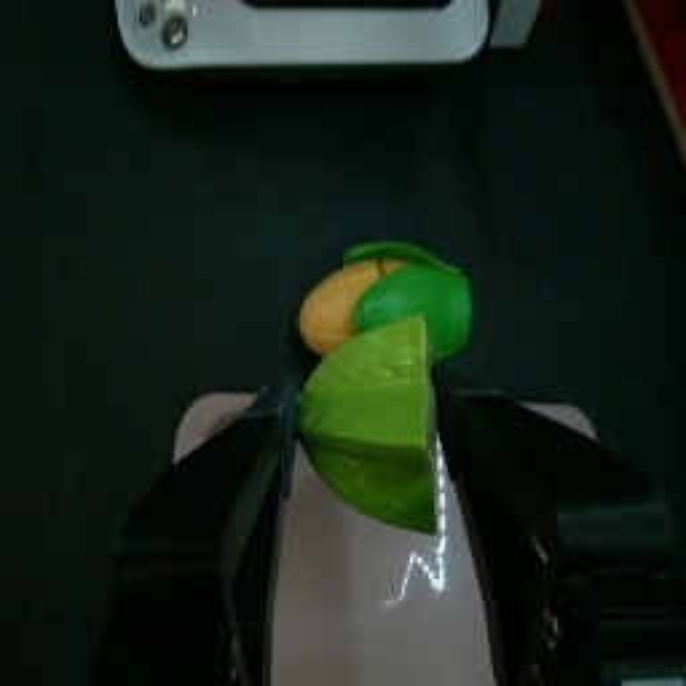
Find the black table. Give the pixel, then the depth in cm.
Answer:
[162,242], 20.0 cm

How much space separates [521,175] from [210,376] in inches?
7.29

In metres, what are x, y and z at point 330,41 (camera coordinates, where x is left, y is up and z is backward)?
(0.006, 0.100, -0.186)

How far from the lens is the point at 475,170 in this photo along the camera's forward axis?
23.1 cm

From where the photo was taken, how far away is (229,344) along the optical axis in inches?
7.84

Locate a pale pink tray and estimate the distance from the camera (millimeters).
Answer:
(405, 604), 196 millimeters

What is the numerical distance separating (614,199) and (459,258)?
103 millimetres

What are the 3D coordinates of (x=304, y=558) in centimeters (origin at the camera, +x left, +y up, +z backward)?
(1.9, -7.4, -19.1)

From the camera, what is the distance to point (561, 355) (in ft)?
0.740

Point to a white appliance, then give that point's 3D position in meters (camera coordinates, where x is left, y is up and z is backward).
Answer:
(309,25), at (0.016, 0.105, -0.185)

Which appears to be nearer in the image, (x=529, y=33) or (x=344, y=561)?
(x=344, y=561)

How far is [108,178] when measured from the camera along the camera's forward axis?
20.0 cm

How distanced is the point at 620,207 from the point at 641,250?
2.2 centimetres

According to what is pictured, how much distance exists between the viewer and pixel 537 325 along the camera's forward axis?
22.5cm

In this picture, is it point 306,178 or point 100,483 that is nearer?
point 100,483

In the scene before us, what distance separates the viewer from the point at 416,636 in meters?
0.195

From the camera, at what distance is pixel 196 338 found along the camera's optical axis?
0.197 m

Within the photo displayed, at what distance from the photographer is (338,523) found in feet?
0.641

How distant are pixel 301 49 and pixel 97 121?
10.4 cm
